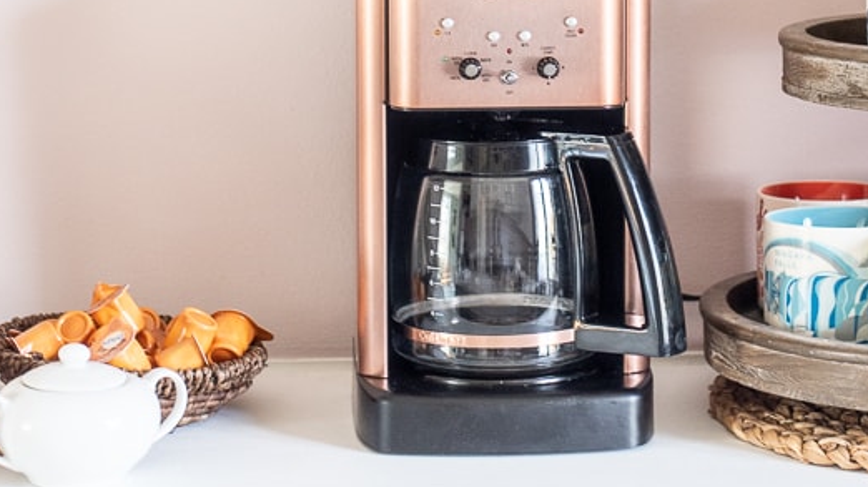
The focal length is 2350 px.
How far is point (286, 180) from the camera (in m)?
1.74
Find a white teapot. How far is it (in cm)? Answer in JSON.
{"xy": [75, 419], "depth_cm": 142.2}
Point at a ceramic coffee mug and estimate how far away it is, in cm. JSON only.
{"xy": [830, 271], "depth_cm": 152.0}
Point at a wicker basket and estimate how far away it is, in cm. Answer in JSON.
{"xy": [195, 381], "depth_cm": 152.0}
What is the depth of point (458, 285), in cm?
152.0
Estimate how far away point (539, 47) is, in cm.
148.2
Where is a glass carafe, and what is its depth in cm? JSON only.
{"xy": [524, 258], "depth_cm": 151.4}
